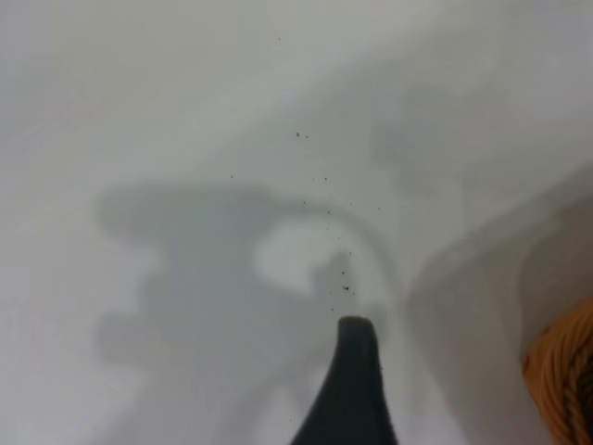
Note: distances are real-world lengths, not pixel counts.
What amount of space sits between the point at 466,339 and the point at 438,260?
0.163 feet

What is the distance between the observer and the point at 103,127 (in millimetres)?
316

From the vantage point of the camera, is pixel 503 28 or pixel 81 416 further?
pixel 503 28

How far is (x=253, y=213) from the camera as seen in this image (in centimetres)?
32.5

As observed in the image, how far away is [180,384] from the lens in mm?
315

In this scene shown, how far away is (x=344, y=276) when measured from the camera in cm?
33.0

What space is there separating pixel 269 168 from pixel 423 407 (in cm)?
16.6

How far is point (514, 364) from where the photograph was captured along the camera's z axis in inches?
13.32

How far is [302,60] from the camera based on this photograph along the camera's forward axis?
0.33m

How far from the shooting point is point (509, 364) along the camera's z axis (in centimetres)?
33.8

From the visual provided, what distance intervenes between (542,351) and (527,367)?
3.2 cm

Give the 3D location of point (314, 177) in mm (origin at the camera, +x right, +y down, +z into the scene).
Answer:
(7, -30, 330)

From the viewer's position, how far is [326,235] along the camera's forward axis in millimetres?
330

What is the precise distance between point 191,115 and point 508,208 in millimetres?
195

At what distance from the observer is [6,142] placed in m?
0.31

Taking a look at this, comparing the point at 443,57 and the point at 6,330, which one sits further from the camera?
the point at 443,57

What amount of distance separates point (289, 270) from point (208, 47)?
0.445ft

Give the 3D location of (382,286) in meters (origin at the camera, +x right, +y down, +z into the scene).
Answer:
(0.046, 0.034, 0.332)

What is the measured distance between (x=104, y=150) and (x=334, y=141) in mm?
130

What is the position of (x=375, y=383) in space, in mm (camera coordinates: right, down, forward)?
(12, 26, 97)
